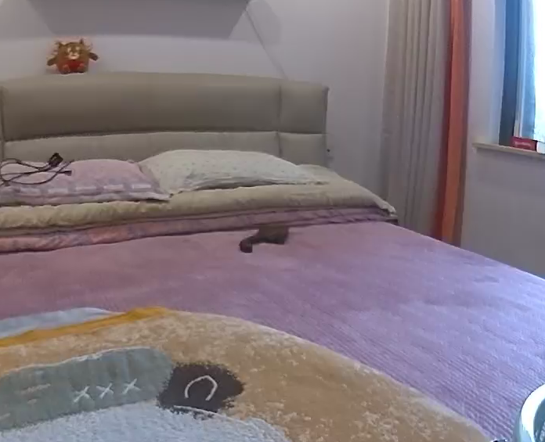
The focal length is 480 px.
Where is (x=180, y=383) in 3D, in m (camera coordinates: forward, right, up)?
(0.294, -0.060, -0.103)

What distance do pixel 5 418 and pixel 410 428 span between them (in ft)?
0.810

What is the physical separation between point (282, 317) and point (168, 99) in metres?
1.513

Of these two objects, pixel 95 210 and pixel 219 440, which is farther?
pixel 95 210

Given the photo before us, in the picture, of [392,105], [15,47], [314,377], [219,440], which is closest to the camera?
[219,440]

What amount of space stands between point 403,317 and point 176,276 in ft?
1.795

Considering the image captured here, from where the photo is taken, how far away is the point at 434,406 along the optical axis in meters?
0.279

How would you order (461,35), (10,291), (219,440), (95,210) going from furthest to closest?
1. (461,35)
2. (95,210)
3. (10,291)
4. (219,440)

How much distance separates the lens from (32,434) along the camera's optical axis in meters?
0.232

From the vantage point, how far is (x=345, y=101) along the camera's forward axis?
2.729 meters

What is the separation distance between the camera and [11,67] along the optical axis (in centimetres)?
192.0

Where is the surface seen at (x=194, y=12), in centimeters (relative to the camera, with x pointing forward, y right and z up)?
(226.9, -39.0, 107.6)

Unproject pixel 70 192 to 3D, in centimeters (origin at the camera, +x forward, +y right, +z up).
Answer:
(151.1, -67.0, 11.8)

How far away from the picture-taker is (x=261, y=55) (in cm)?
248.5

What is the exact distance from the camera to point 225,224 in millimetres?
1666

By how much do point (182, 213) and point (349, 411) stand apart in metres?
1.399

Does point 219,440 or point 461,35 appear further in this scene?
point 461,35

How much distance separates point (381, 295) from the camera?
1.080 metres

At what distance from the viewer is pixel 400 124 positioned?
2641 millimetres

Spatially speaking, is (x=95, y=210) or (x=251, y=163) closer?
(x=95, y=210)

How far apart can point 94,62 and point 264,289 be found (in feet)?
5.265

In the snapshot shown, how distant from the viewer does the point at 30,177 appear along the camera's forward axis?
4.902ft

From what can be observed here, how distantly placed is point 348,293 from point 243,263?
33.5cm
